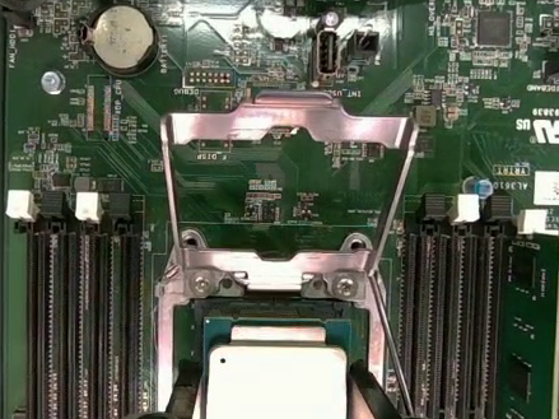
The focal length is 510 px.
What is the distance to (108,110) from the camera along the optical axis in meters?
0.166

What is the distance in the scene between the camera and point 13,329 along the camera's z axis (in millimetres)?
164

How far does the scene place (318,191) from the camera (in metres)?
0.172

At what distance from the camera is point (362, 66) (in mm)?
172

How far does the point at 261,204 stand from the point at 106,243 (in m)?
0.053

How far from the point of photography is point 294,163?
0.171 metres

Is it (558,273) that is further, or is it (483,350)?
(483,350)

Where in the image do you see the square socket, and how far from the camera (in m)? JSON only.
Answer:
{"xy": [275, 271], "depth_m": 0.168}

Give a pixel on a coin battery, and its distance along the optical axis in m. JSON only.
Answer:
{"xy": [125, 37], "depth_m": 0.160}

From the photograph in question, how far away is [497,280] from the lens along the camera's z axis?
6.76 inches

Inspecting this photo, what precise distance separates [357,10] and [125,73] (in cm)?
8.0

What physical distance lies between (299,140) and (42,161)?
0.087 m

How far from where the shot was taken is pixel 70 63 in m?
0.165

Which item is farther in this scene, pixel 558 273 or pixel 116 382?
pixel 116 382

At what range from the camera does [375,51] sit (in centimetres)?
16.3

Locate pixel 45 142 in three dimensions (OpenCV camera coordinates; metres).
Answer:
(-0.079, -0.023, 0.165)

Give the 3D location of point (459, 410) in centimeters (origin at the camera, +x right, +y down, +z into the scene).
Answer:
(6.1, 6.9, 17.5)

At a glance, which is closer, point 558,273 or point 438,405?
point 558,273

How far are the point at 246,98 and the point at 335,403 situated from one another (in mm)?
100

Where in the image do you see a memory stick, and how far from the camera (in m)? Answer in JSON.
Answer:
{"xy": [531, 321], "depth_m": 0.156}
